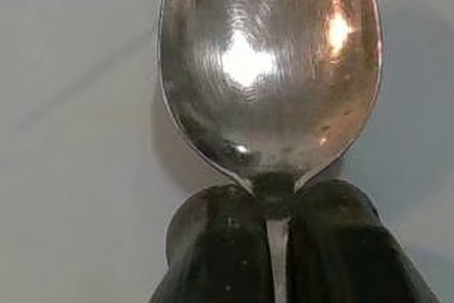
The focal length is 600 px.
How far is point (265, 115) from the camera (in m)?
0.11
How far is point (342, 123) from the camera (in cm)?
10.7
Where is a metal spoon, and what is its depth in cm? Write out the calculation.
Pixel: (269, 12)
Edges: (174, 118), (362, 127)
Span in pixels = sqrt((362 - 174)**2 + (127 - 118)**2) = 188 px
Physical span ~ 3.4 cm
Depth = focal length * physical span / span in pixels = 600 * 3.4 / 188 = 10.9 cm
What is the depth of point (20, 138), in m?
0.14
